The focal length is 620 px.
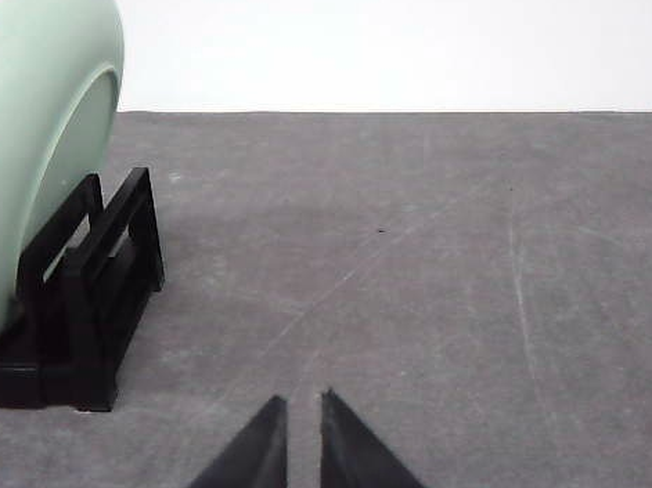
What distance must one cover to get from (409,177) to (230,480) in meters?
0.481

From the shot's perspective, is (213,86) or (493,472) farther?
(213,86)

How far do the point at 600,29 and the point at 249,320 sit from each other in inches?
20.68

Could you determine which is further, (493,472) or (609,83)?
(609,83)

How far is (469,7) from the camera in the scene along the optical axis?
2.168 feet

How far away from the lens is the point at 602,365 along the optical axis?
332mm

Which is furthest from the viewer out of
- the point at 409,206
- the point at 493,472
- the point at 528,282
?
the point at 409,206

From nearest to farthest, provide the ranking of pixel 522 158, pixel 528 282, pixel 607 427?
pixel 607 427, pixel 528 282, pixel 522 158

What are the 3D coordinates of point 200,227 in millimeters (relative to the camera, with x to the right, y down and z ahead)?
(-94, -12, 464)

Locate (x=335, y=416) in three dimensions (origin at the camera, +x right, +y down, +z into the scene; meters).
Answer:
(0.002, 0.031, 0.112)

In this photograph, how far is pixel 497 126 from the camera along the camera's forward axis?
674 mm

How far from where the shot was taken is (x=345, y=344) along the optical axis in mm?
343

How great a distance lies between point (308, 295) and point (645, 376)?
0.188 meters

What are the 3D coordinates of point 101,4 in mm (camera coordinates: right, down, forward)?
(-98, -105, 275)

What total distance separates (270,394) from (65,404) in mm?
99

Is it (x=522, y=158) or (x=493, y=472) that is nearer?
(x=493, y=472)

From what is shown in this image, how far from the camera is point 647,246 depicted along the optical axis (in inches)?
17.63

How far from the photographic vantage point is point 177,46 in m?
0.674

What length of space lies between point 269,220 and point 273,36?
28.1 centimetres

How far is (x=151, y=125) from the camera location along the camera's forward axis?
664 mm

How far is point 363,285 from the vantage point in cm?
39.7

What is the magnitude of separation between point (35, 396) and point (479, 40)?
0.565m

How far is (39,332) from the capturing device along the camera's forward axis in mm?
284
